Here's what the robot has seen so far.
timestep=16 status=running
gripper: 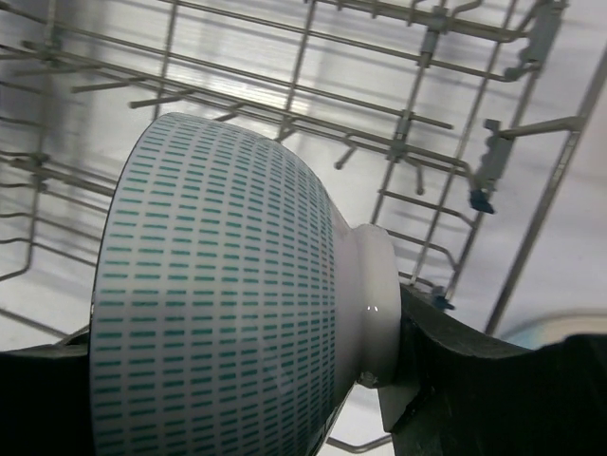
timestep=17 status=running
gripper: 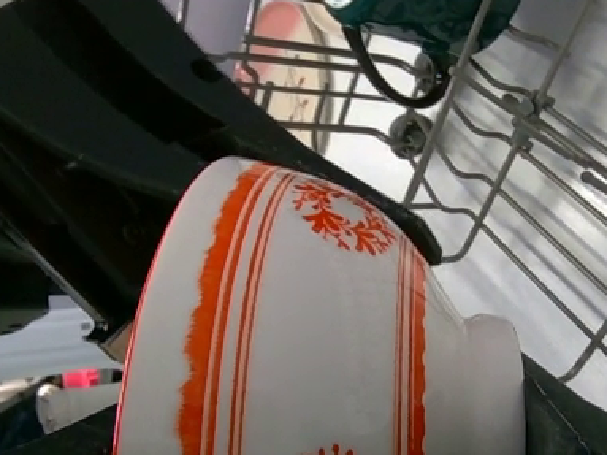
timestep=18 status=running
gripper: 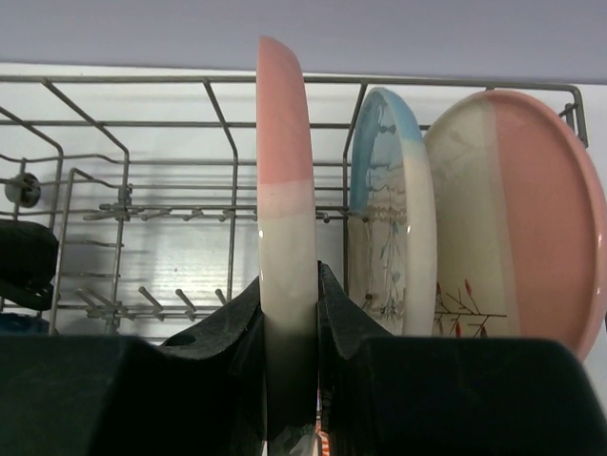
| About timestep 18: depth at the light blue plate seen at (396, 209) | 19cm |
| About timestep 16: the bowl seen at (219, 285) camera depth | 7cm |
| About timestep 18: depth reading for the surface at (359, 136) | 30cm |
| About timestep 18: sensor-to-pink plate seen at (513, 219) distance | 21cm |
